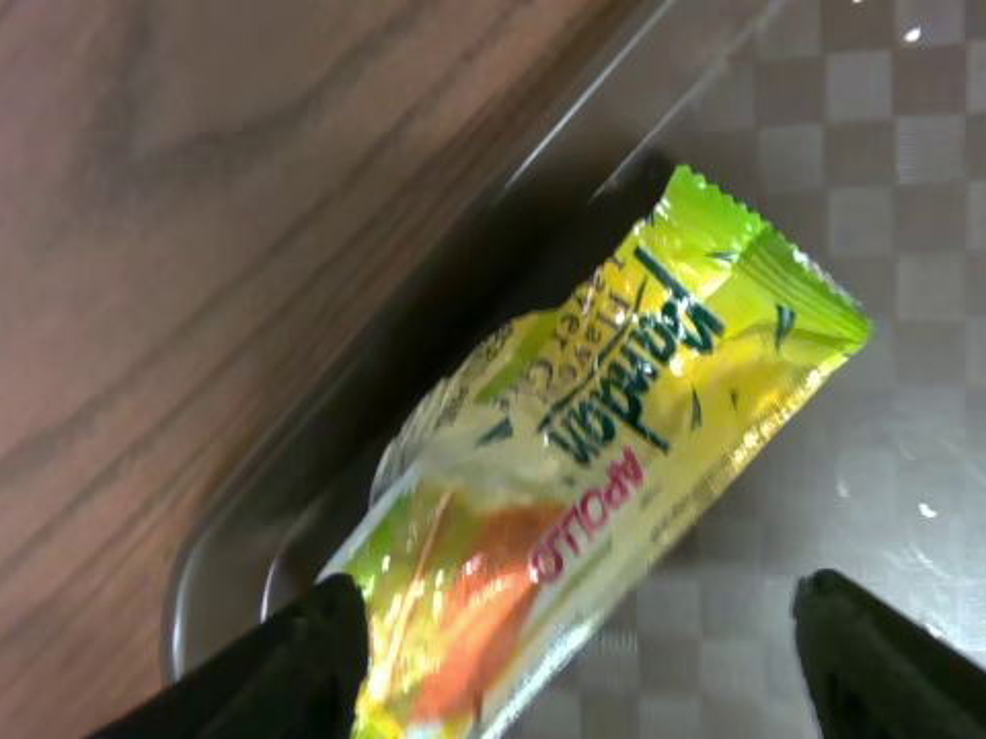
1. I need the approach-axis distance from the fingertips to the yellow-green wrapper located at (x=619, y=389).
Around 1.1 inches forward.
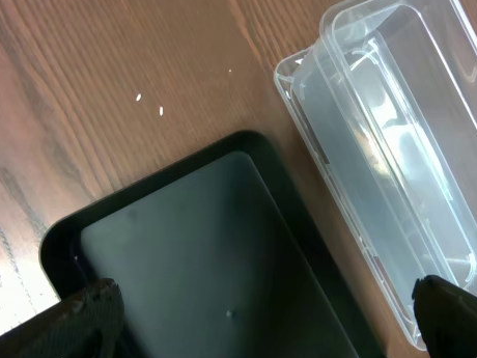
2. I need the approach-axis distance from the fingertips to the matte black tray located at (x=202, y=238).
Around 6.6 inches forward.
